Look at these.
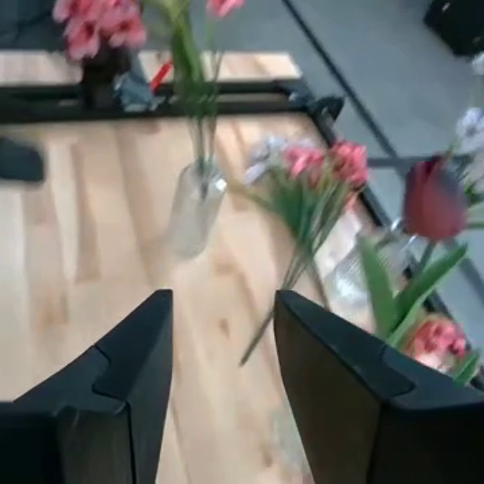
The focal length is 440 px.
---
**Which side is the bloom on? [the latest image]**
right

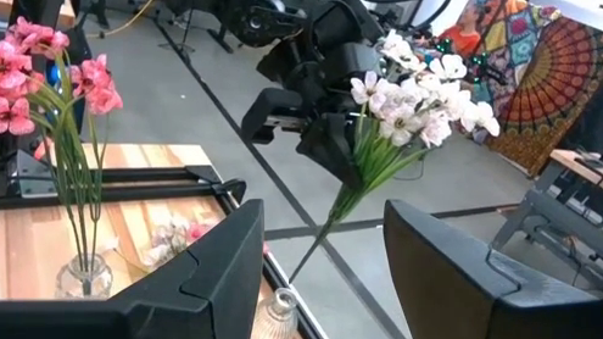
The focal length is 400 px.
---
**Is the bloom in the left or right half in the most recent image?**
left

